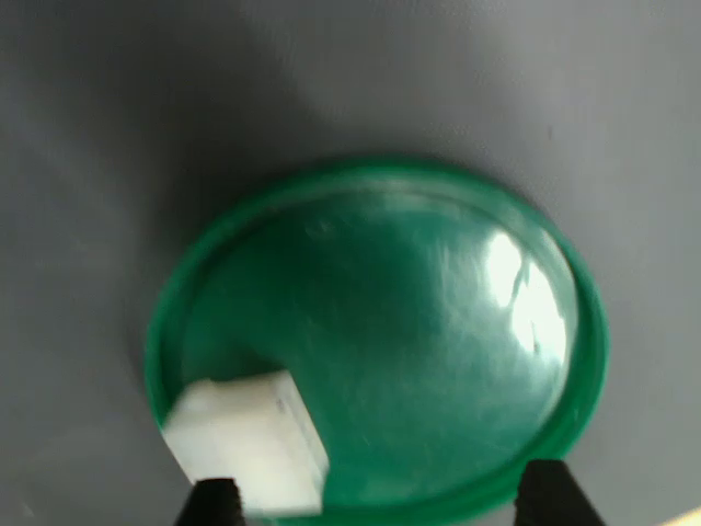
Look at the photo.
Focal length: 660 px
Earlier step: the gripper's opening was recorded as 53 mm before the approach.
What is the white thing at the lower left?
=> It looks like a small block with flat sides, though I can't tell exactly what it is.
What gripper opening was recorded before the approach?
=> The recorded gripper opening was 53 mm.
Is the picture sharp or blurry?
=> The picture is somewhat blurry, with soft edges on the objects.
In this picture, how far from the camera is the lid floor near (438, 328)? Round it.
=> about 13 centimeters
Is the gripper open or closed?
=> The gripper is open, with its two dark fingertips well apart.
